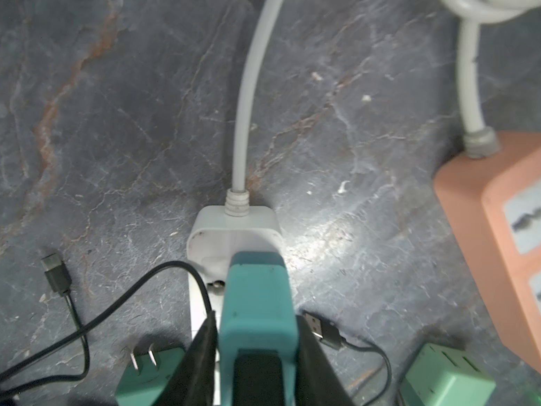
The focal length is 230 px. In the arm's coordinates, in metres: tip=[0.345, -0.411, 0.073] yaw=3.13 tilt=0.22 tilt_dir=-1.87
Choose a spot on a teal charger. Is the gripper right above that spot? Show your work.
Teal charger: at (258, 321)
Where the gripper would land: (245, 262)
Error right in the picture ≈ 0.001 m
Error up in the picture ≈ 0.021 m (measured parallel to the ground, though from here the point appears below the landing spot)
Picture right, in the arm's axes = (cos(yaw), sin(yaw)) = (cos(3.13), sin(3.13)) = (-1.000, 0.012)
Picture up, in the arm's axes = (-sin(yaw), cos(yaw)) = (-0.012, -1.000)
Move = error right * picture right + error up * picture up = 0.001 * (-1.000, 0.012) + 0.021 * (-0.012, -1.000) = (-0.001, -0.021) m
Goal = tip + move = (0.345, -0.411) + (-0.001, -0.021) = (0.344, -0.432) m
Distance to move = sqrt((-0.001)^2 + (-0.021)^2) = 0.021 m
Lined up (within 0.02 m)? 0.021 >= 0.02, so no
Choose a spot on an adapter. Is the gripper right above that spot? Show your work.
Adapter: at (509, 196)
Where the gripper would land: (245, 262)
Error right in the picture ≈ 0.127 m
Error up in the picture ≈ 0.045 m
Picture right, in the arm's axes = (cos(yaw), sin(yaw)) = (cos(3.13), sin(3.13)) = (-1.000, 0.012)
Picture up, in the arm's axes = (-sin(yaw), cos(yaw)) = (-0.012, -1.000)
Move = error right * picture right + error up * picture up = 0.127 * (-1.000, 0.012) + 0.045 * (-0.012, -1.000) = (-0.128, -0.043) m
Goal = tip + move = (0.345, -0.411) + (-0.128, -0.043) = (0.217, -0.454) m
Distance to move = sqrt((-0.128)^2 + (-0.043)^2) = 0.135 m
Lined up (within 0.02 m)? 0.135 >= 0.02, so no
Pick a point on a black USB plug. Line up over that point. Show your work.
Black USB plug: at (56, 272)
Where the gripper would land: (245, 262)
Error right in the picture ≈ -0.118 m
Error up in the picture ≈ -0.002 m
Picture right, in the arm's axes = (cos(yaw), sin(yaw)) = (cos(3.13), sin(3.13)) = (-1.000, 0.012)
Picture up, in the arm's axes = (-sin(yaw), cos(yaw)) = (-0.012, -1.000)
Move = error right * picture right + error up * picture up = -0.118 * (-1.000, 0.012) + (-0.002) * (-0.012, -1.000) = (0.118, 0.001) m
Goal = tip + move = (0.345, -0.411) + (0.118, 0.001) = (0.463, -0.410) m
Distance to move = sqrt(0.118^2 + 0.001^2) = 0.118 m
Lined up before moving (within 0.02 m)? 0.118 >= 0.02, so no
